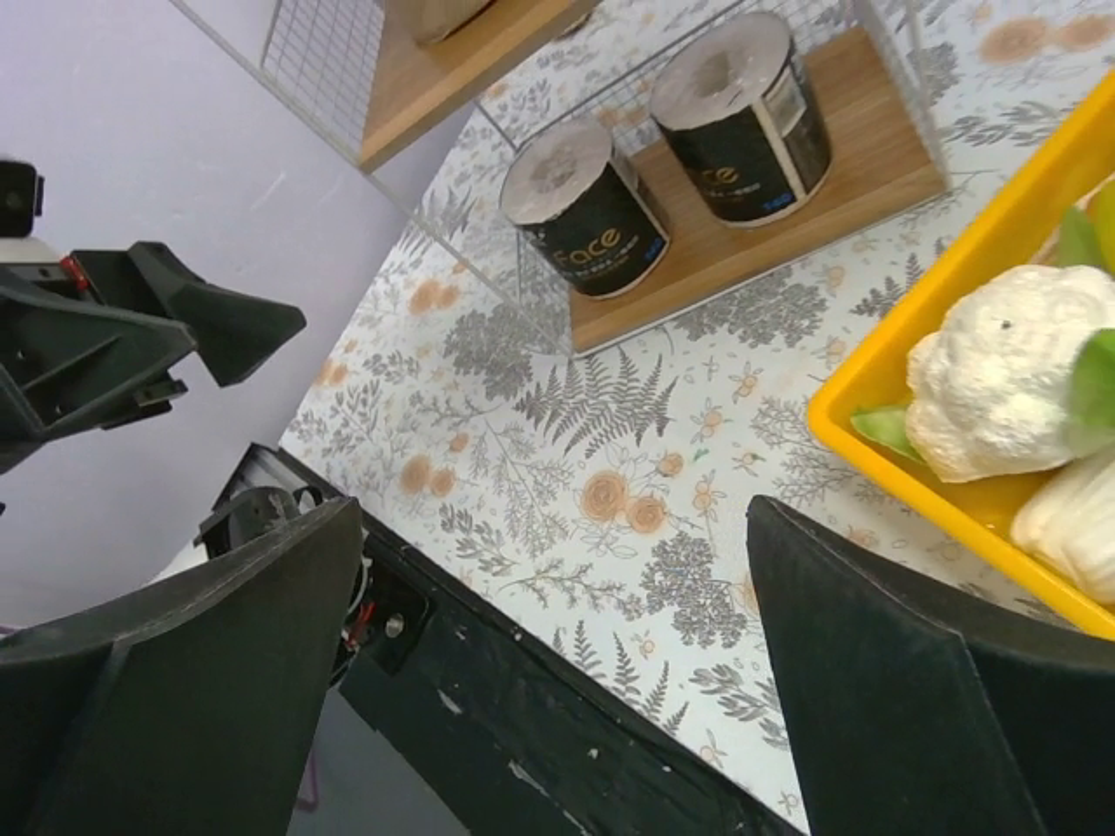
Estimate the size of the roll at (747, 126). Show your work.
True size ≈ 13.6 cm
Opposite edges: (702, 36), (790, 212)
Size in pixels = √((790 − 702)² + (212 − 36)²) = 197 px
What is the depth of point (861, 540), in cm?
39.5
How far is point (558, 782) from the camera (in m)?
0.442
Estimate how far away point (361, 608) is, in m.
0.598
